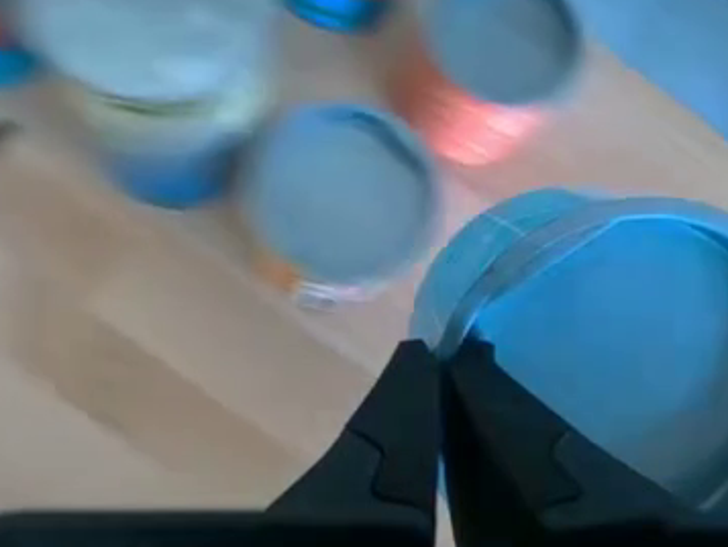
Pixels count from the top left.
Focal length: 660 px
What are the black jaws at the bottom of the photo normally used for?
gripping and holding things
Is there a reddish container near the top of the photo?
Yes, there is a reddish container near the top, right of the middle.
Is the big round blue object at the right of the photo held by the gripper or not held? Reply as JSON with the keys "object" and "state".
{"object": "big round blue object", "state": "held by the gripper"}
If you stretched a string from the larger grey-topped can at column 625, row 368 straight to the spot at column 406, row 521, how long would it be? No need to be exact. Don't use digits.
Nine centimetres.
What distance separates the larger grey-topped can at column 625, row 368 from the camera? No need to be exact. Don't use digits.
Twelve centimetres.
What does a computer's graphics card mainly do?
It processes and produces the images shown on the screen.
